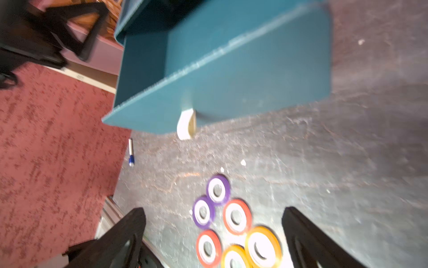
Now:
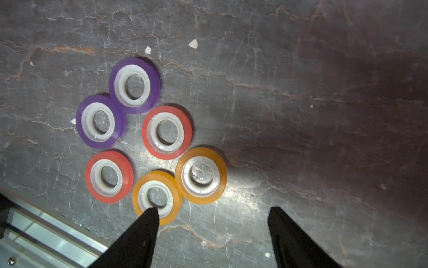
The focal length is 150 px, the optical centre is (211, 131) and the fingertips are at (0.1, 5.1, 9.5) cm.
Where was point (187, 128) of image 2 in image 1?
[247, 213]
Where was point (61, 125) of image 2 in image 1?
[185, 215]
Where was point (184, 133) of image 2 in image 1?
[246, 217]
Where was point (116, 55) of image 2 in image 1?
[208, 174]
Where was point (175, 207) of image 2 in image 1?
out of view
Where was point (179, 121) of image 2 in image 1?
[242, 209]
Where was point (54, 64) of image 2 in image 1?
[183, 182]
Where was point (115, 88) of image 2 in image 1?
[208, 191]
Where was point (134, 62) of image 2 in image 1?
[216, 176]
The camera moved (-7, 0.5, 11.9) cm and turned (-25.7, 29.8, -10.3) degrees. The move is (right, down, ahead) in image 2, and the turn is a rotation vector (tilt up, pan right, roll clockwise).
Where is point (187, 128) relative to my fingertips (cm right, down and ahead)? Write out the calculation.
Same point in image 1: (247, 213)
Lens distortion: small
With the camera's turn undone = (247, 213) rotated by (25.7, -29.8, 10.3) degrees = (158, 137)
Shift in x = 158 − 187 = -29 px
Pixels from centre = 158 − 211 = -53 px
Depth = (focal length × move right − pixels from centre × move ahead) ÷ shift = (150 × (-7) − (-53) × 11.9) ÷ (-29) = (-1050 − (-630.7)) ÷ (-29) = -419.3 ÷ (-29) = 14.5 cm
Right of the camera = (x − centre x) × depth ÷ focal length = (187 − 211) × 14.5 ÷ 150 = -2.3 cm
Down from the camera = (y − centre y) × depth ÷ focal length = (128 − 131) × 14.5 ÷ 150 = -0.3 cm
Offset = (right, down, depth) − fingertips = (-2.3, -0.3, 14.5) − (0.1, 5.1, 9.5) = (-2.4, -5.4, 5.0) cm
Between the fingers? no
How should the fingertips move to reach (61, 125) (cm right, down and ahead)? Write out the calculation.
Same point in image 1: (185, 215)
Lens distortion: small
With the camera's turn undone = (185, 215) rotated by (25.7, -29.8, 10.3) degrees = (86, 136)
Shift in x = 86 − 61 = 25 px
Pixels from centre = 86 − 211 = -125 px
Depth = (focal length × move right − pixels from centre × move ahead) ÷ shift = (150 × (-7) − (-125) × 11.9) ÷ 25 = (-1050 − (-1487.5)) ÷ 25 = 437.5 ÷ 25 = 17.5 cm
Right of the camera = (x − centre x) × depth ÷ focal length = (61 − 211) × 17.5 ÷ 150 = -17.5 cm
Down from the camera = (y − centre y) × depth ÷ focal length = (125 − 131) × 17.5 ÷ 150 = -0.7 cm
Offset = (right, down, depth) − fingertips = (-17.5, -0.7, 17.5) − (0.1, 5.1, 9.5) = (-17.6, -5.8, 8.0) cm
Between the fingers? no
